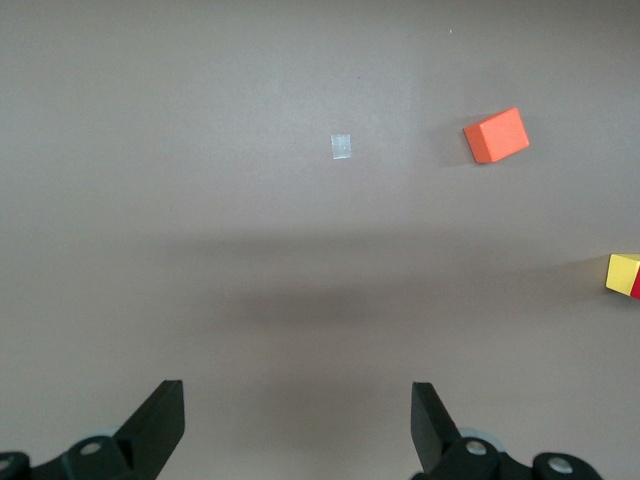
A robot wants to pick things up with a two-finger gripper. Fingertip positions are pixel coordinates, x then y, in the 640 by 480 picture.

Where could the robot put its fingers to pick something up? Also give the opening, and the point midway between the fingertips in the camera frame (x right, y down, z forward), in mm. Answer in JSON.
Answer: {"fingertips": [[479, 107], [503, 166]], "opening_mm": 83, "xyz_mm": [215, -137, 493]}

